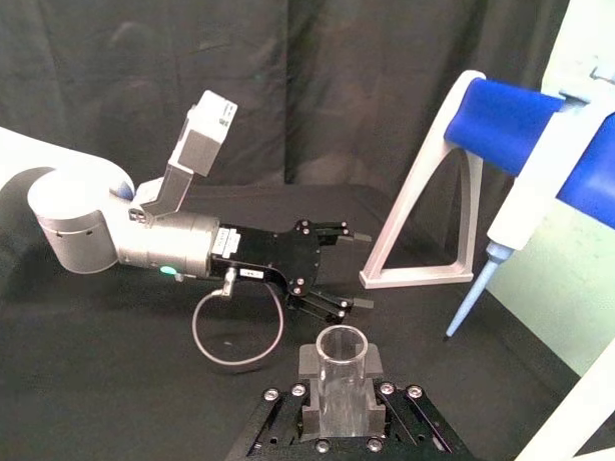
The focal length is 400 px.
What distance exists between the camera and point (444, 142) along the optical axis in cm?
44.3

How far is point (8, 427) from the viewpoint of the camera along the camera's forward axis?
31.1 centimetres

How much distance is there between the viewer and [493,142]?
14.58 inches

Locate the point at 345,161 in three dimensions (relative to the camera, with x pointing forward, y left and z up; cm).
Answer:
(82.6, -7.9, 14.5)

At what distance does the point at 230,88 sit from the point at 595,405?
65.1cm

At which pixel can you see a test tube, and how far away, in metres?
(342, 375), 0.138 metres

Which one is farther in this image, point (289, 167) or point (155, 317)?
point (289, 167)

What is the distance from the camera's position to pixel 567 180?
293mm

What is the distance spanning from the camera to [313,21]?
2.215ft

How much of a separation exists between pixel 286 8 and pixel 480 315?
0.557m

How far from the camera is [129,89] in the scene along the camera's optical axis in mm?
662

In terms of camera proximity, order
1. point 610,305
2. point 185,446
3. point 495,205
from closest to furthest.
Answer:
point 185,446
point 610,305
point 495,205

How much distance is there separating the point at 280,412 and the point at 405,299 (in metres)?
0.412

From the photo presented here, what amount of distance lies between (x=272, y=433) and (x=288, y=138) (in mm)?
693

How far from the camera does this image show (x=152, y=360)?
0.382 meters

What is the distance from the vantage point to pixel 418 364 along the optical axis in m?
0.426

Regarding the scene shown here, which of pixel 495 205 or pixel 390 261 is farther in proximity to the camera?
pixel 495 205

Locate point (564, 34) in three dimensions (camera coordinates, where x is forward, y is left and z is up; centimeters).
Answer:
(70.9, -46.7, 35.7)
